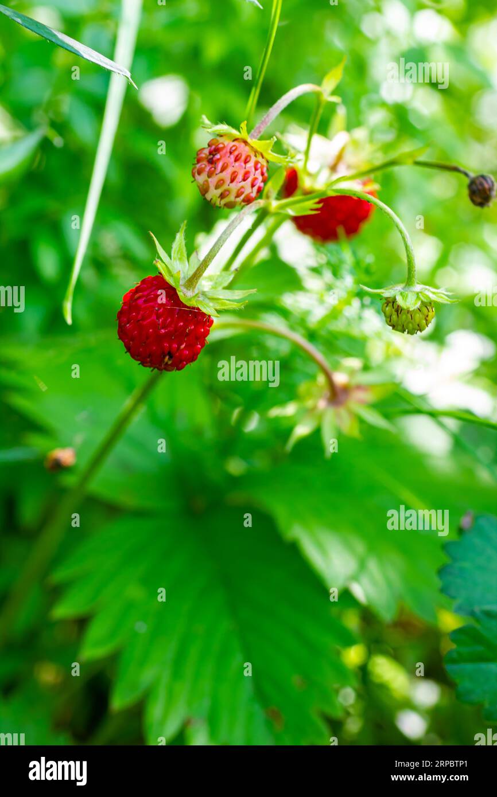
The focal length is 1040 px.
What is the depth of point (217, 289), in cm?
13.6
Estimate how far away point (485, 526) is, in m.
0.182
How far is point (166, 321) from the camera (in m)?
0.136
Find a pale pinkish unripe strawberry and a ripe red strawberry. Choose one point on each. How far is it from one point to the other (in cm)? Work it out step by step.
Pale pinkish unripe strawberry: pixel (230, 172), depth ≈ 13.2 cm
Ripe red strawberry: pixel (161, 326), depth ≈ 13.6 cm
Offset across the image ≈ 2.1 cm
Depth offset = 13.6 − 13.2 = 0.4 cm
Distance = √(offset across the image² + depth offset²) = √(2.1² + 0.4²) = 2.1 cm
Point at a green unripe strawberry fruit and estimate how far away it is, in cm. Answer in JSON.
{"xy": [408, 316], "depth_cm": 13.5}
